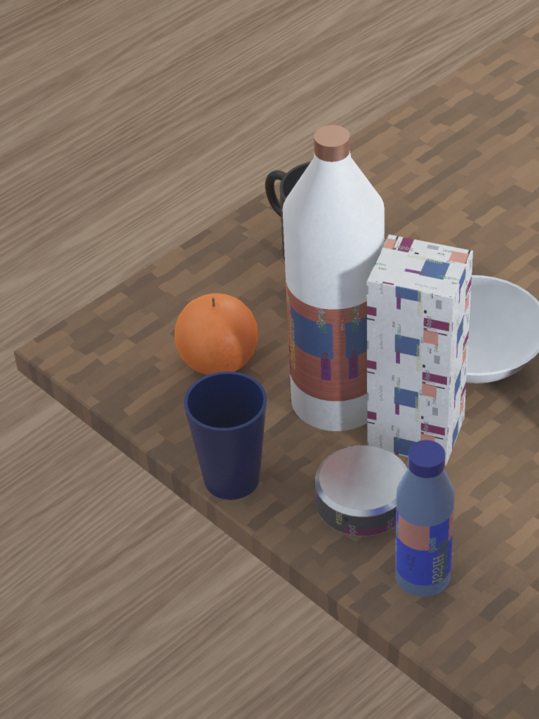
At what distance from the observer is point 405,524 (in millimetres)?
1454

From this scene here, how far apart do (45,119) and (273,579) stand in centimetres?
117.7

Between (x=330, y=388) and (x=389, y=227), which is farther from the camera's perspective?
(x=389, y=227)

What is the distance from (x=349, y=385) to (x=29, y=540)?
40.84 inches

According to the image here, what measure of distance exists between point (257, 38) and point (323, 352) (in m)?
1.947

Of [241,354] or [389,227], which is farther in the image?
[389,227]

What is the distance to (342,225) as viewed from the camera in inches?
58.56

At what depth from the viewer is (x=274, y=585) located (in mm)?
2453

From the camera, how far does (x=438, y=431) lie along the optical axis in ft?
5.205

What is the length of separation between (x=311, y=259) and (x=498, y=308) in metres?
0.299

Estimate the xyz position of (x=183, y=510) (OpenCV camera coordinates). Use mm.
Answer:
(-125, 219, 2561)

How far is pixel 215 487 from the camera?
1.588m

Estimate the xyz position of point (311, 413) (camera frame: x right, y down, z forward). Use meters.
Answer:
(0.039, 0.050, 1.647)

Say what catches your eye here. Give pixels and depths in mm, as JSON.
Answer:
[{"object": "can", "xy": [358, 490], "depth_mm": 1552}, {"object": "bottle", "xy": [424, 522], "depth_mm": 1440}]

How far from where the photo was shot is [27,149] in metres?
3.201

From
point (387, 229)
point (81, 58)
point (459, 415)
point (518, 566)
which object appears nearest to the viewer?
point (518, 566)

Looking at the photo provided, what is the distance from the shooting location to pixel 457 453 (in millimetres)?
1626

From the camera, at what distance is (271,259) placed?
6.015 feet
